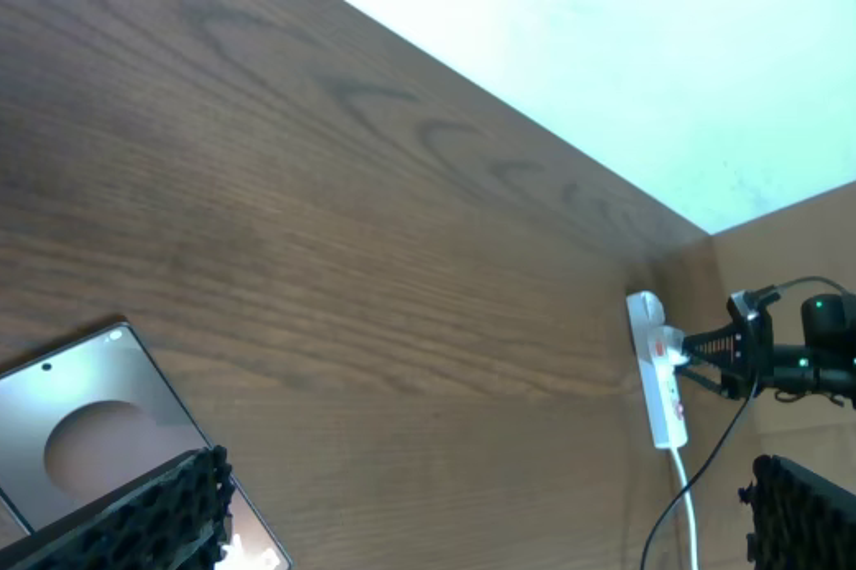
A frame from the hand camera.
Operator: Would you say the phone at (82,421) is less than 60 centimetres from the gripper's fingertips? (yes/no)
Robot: yes
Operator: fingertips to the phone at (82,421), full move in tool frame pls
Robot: 19.8 centimetres left; 9.1 centimetres down; 12.8 centimetres forward
